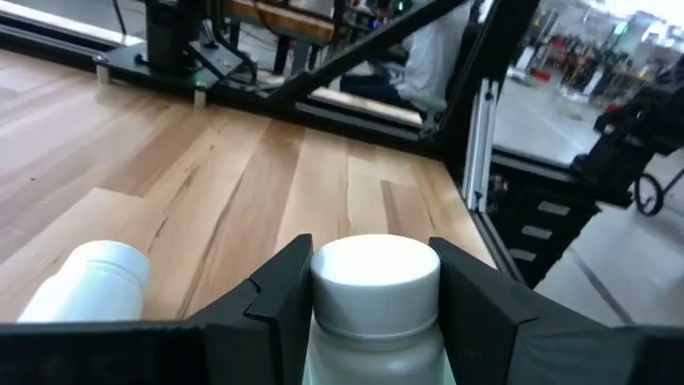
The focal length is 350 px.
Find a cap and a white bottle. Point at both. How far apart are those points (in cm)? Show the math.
Cap: pixel (374, 268), depth ≈ 8.7 cm
White bottle: pixel (376, 343), depth ≈ 8.2 cm
Gap in the image plane ≈ 1.7 cm
Depth gap = 8.7 - 8.2 = 0.5 cm
Straight-line distance = √(gap in the image plane² + depth gap²) = √(1.7² + 0.5²) = 1.8 cm
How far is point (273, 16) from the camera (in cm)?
128.0
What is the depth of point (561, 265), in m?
1.953
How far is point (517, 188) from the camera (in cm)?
46.7
